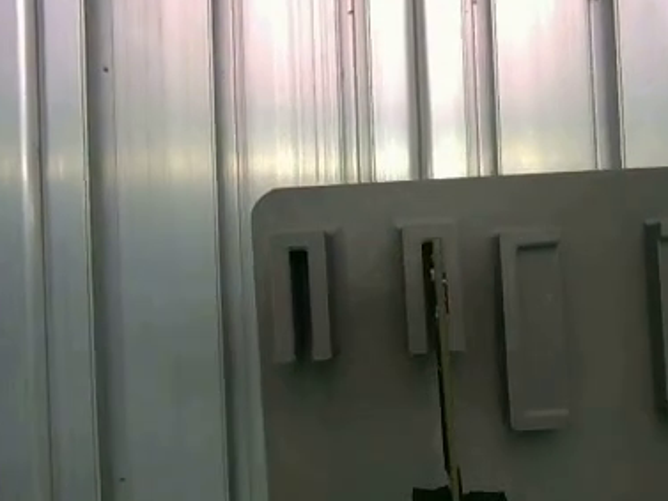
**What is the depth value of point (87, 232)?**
around 22.8 centimetres

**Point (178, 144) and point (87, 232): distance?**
around 3.9 centimetres

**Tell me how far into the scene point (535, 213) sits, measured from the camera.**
around 20.9 centimetres

